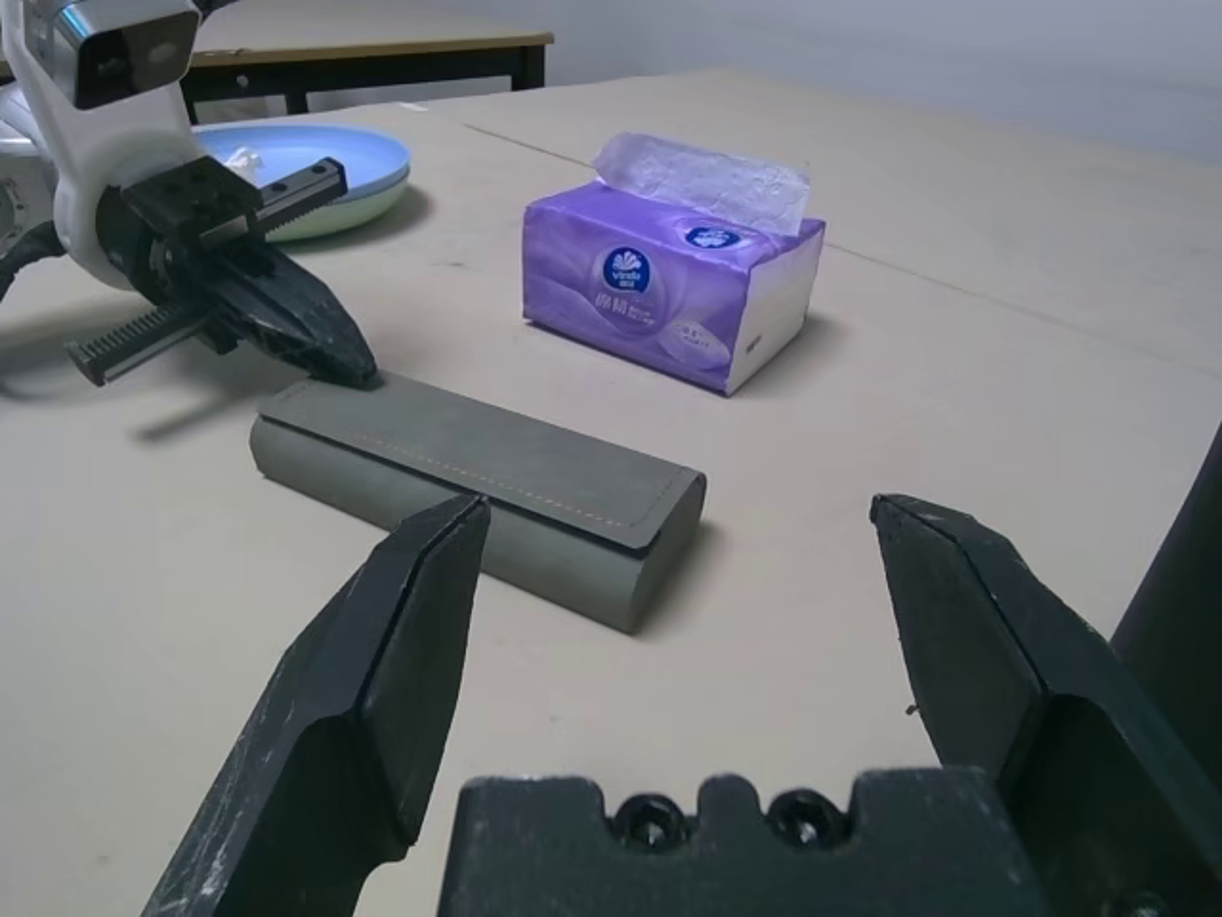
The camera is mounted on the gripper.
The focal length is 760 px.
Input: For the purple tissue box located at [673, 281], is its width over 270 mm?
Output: No
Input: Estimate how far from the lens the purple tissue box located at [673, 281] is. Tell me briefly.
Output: The camera is 327 mm from the purple tissue box located at [673, 281].
